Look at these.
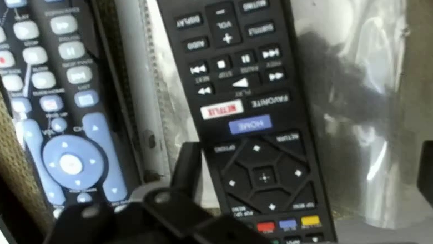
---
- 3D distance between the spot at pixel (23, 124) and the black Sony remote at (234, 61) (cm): 8.9
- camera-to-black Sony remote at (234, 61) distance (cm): 15.0
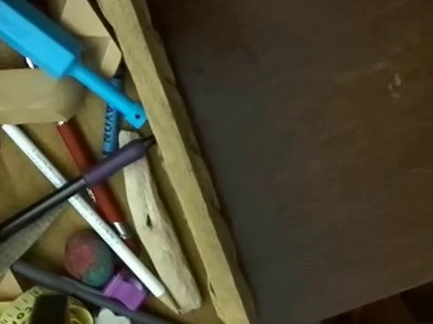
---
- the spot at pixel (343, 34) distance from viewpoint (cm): 40.8
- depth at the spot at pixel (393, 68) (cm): 41.6
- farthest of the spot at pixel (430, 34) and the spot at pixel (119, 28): spot at pixel (430, 34)
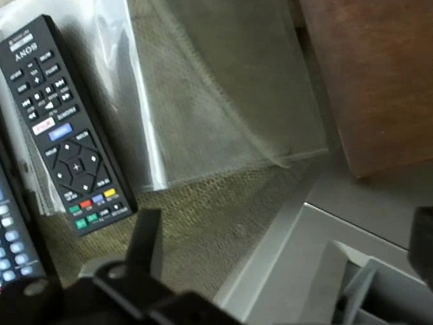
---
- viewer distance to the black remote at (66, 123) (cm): 27.9
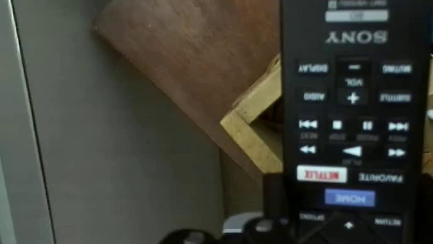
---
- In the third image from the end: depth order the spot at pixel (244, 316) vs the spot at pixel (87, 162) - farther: spot at pixel (87, 162)
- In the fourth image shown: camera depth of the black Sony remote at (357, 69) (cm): 13.6
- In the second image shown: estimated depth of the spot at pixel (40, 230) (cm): 42.1
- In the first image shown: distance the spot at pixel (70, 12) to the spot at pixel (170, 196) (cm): 7.8
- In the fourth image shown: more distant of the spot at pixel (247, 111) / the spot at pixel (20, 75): spot at pixel (20, 75)
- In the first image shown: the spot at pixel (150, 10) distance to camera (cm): 16.6
